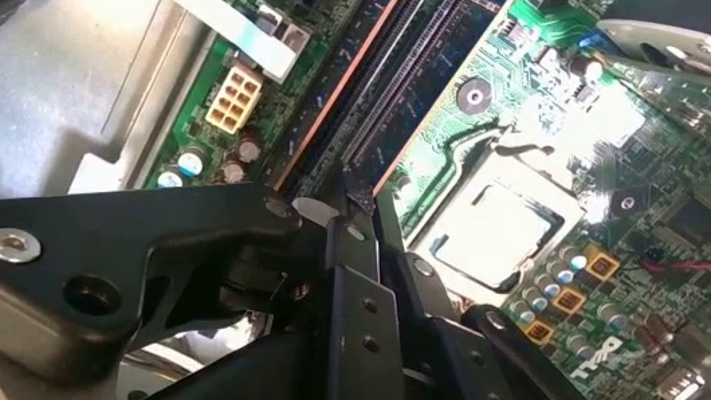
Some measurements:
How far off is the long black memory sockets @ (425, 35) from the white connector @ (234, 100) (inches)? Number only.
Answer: 2.4
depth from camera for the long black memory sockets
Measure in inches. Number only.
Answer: 6.1
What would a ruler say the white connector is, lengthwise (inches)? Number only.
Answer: 0.8
